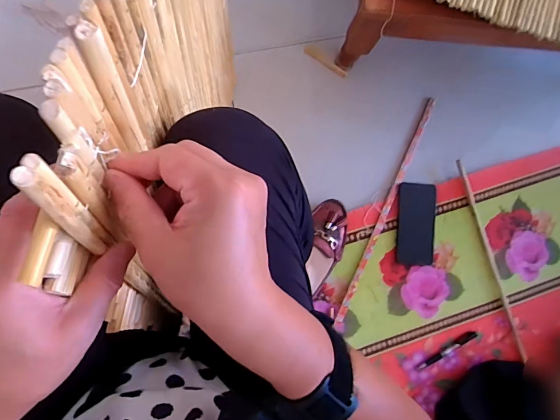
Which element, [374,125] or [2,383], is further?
[374,125]

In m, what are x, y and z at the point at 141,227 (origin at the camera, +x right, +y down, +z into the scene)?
(-0.074, 0.009, 0.203)

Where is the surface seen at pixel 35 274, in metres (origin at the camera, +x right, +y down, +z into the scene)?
(-0.113, 0.030, 0.175)

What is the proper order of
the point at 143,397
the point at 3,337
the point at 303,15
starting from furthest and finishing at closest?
the point at 303,15, the point at 143,397, the point at 3,337

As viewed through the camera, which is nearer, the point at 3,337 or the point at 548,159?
the point at 3,337

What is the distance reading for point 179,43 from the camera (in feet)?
1.199

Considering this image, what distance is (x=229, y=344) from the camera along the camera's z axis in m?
0.213

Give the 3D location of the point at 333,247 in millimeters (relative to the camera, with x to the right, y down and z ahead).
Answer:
(97, 68, 686)

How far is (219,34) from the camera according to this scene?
0.573 m

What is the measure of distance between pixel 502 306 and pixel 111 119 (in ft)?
2.532

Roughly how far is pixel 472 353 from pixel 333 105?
0.578 m

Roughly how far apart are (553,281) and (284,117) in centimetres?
63.4

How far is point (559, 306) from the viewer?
73.0 cm

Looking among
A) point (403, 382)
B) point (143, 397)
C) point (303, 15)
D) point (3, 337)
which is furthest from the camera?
point (303, 15)

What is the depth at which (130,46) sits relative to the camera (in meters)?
0.238

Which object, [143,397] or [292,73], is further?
[292,73]

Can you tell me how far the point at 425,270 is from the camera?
727 mm

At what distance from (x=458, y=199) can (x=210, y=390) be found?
2.024 feet

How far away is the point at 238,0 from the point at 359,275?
0.806m

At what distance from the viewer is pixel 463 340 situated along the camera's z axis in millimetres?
728

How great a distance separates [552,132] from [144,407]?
90.5 cm

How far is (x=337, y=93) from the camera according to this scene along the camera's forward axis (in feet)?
2.707

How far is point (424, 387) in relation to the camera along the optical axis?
734 mm
